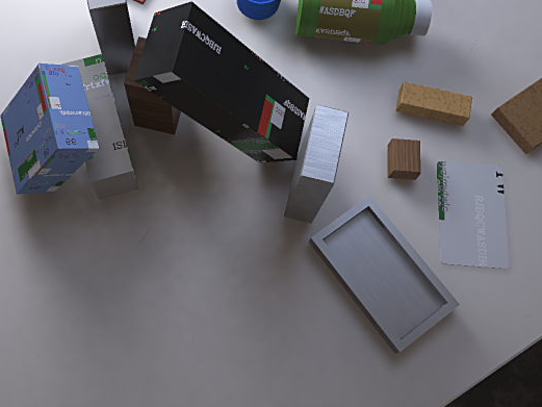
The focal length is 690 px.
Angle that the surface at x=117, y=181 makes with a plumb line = 0 deg
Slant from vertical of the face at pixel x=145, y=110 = 0 deg
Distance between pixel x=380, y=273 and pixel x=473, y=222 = 3.6 in
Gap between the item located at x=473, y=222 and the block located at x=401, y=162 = 0.7 in
